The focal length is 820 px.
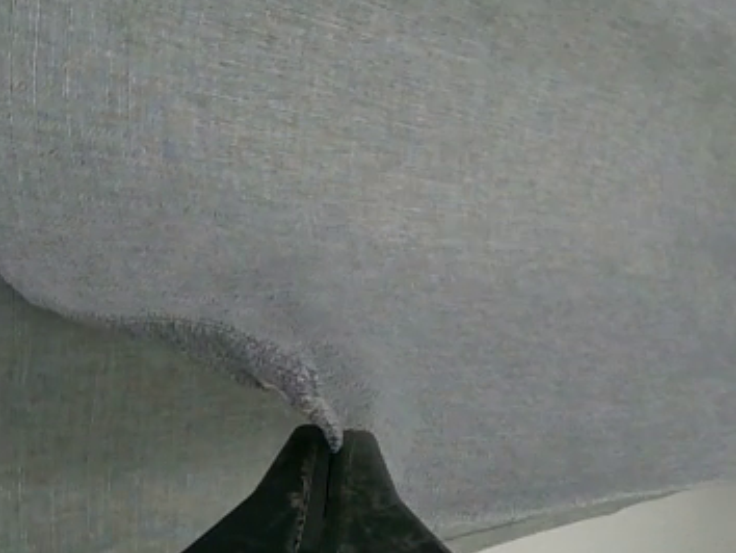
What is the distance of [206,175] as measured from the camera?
24.0cm

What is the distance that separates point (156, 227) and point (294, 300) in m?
0.052

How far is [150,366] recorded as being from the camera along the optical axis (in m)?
0.237

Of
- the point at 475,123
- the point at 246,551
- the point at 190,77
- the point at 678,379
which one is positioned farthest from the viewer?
the point at 678,379

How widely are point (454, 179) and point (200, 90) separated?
4.08 inches

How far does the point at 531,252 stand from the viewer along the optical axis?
329 mm

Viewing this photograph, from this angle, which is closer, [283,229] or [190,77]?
[190,77]

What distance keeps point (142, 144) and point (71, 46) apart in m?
0.030

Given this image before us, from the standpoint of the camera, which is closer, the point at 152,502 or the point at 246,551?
the point at 246,551

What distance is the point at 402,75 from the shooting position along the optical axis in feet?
0.920

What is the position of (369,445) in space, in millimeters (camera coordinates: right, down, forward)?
(0, 27, 127)

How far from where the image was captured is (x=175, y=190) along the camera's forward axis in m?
0.234

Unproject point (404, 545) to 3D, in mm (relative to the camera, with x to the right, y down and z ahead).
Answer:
(4, 29, 86)

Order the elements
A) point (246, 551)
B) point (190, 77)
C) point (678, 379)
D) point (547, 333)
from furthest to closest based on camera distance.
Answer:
point (678, 379), point (547, 333), point (190, 77), point (246, 551)

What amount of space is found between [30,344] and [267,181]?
8.5cm

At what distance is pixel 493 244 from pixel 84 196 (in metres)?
0.159

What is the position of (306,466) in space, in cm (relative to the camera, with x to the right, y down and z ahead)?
(-0.9, 2.8, 11.6)

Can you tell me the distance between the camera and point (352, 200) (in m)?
0.275

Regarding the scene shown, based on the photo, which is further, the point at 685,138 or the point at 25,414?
the point at 685,138

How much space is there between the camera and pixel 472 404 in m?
0.308

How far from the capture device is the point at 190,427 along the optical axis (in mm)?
249

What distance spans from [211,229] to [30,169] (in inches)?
2.13

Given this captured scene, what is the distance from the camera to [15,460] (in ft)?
0.710
